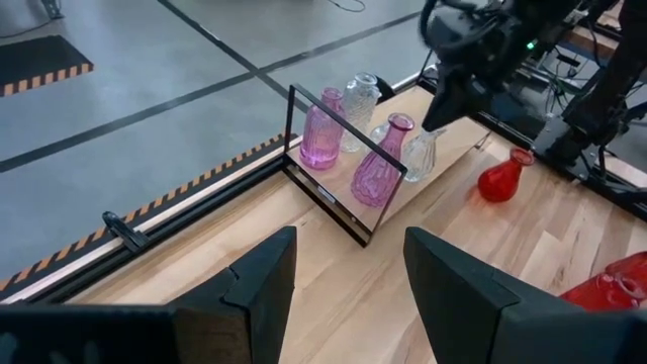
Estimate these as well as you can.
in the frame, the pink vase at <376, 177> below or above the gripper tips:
Above
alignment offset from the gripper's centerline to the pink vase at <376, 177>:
Right 6.2 centimeters and down 9.6 centimeters
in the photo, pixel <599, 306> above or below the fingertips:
Below
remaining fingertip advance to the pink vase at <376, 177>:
35.0 centimeters
